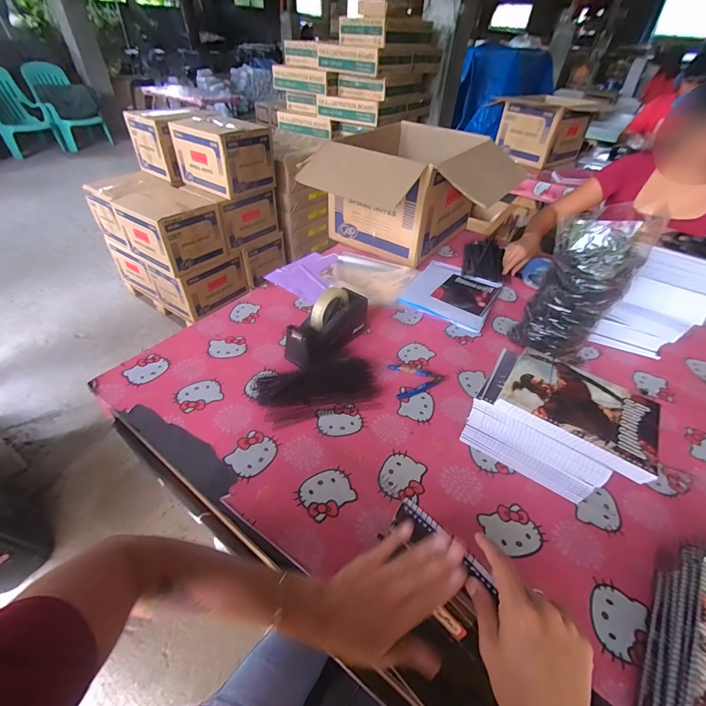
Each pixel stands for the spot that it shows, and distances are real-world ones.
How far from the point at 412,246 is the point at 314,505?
0.79m

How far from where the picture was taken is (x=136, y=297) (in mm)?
2478

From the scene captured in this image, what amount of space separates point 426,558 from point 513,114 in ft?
8.52

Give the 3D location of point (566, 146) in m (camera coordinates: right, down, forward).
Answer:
(1.342, -1.296, 2.167)

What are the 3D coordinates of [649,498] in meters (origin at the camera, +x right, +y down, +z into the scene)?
(0.482, 0.236, 0.562)

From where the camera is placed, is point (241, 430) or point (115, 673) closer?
point (241, 430)

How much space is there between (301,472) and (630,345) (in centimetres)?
82.7

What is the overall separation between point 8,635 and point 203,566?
174mm

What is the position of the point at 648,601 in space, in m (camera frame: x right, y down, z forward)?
(0.390, 0.327, 0.456)

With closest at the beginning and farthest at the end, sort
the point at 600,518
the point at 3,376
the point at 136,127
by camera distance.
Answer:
the point at 600,518 → the point at 3,376 → the point at 136,127

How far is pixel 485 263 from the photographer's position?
3.528 feet

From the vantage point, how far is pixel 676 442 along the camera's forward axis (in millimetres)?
655

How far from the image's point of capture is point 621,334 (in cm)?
83.7

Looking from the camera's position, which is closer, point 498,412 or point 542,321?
point 498,412

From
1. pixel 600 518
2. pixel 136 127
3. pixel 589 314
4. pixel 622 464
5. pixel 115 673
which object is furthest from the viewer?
pixel 136 127

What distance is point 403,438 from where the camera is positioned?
625 mm

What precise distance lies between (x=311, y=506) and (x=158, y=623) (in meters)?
1.08

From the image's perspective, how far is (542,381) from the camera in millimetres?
536

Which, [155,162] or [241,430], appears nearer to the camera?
[241,430]

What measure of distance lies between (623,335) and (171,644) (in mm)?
1600

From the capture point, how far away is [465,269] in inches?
42.47

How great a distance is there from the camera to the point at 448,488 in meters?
0.56

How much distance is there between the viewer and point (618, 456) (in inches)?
17.40
